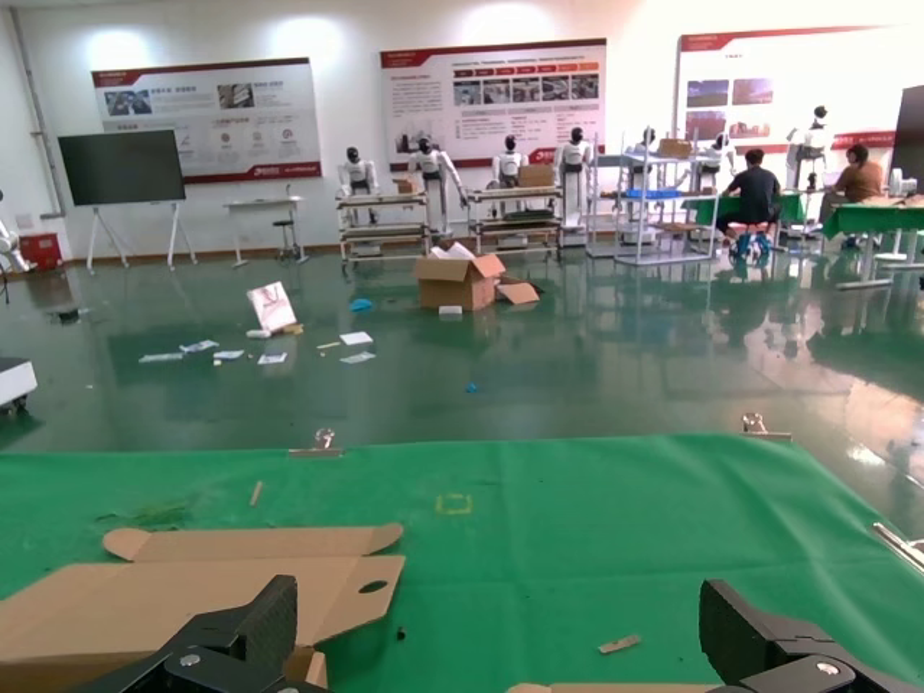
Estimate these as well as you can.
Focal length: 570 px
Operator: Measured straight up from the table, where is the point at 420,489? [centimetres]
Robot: 0.0 cm
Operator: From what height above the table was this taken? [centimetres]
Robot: 33.6 cm
